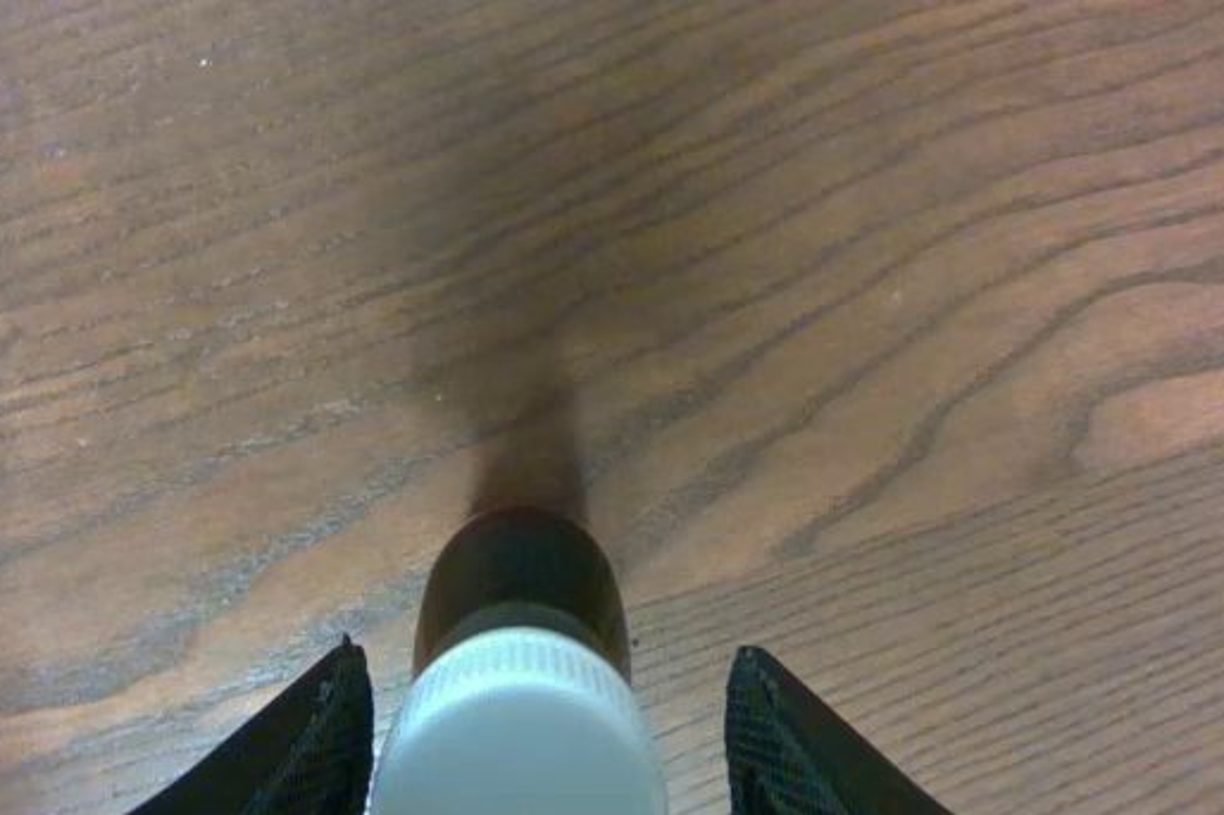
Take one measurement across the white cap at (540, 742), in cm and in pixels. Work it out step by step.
Real size: about 2.6 cm
Endpoints: (386, 742), (651, 742)
Size in pixels = 651 - 386 = 265 px
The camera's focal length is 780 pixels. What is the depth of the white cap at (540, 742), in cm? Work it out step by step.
Depth = focal length * real size / size in pixels = 780 * 2.6 / 265 = 7.7 cm
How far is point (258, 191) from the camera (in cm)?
18.8
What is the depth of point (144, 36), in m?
0.189
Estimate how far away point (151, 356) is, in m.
0.186
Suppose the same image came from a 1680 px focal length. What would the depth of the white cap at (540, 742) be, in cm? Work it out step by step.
Depth = focal length * real size / size in pixels = 1680 * 2.6 / 265 = 16.5 cm
